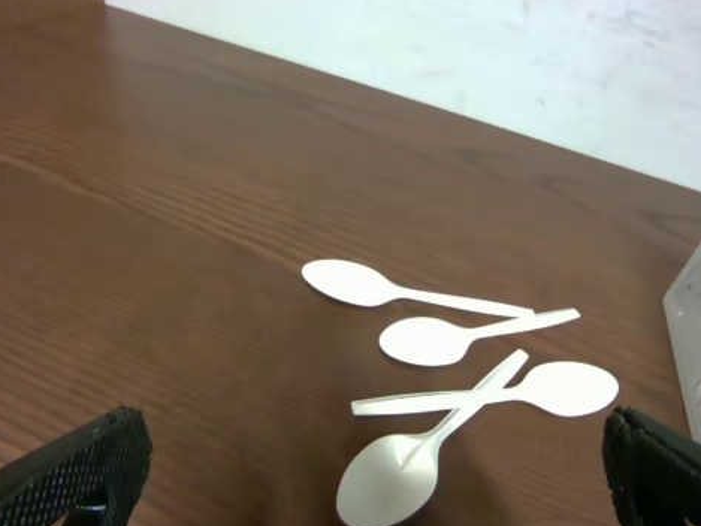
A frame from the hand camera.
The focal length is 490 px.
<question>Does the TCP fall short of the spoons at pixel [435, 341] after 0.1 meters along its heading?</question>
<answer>Yep</answer>
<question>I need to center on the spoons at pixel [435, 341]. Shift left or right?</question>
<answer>The answer is right.</answer>
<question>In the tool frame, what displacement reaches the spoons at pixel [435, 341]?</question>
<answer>Shift 0.041 meters to the right, 0.104 meters down and 0.179 meters forward.</answer>
